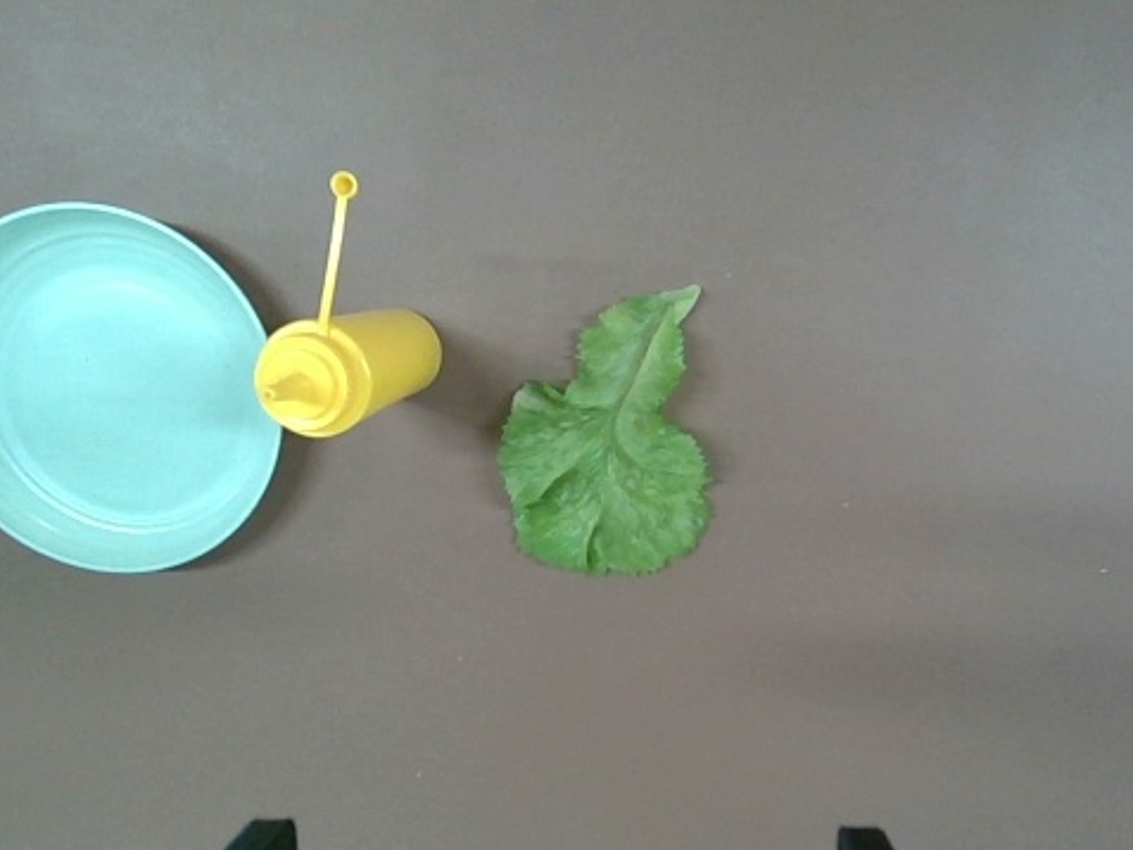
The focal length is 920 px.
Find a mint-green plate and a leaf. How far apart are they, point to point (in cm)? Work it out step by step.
Mint-green plate: at (89, 347), depth ≈ 50.4 cm
Leaf: at (606, 478), depth ≈ 51.4 cm
Offset in the image plane ≈ 29.5 cm
Depth offset = 51.4 - 50.4 = 1.0 cm
Straight-line distance = √(offset in the image plane² + depth offset²) = √(29.5² + 1.0²) = 29.5 cm
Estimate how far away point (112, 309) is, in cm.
49.9
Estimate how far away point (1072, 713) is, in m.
0.554
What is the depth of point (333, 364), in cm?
36.3
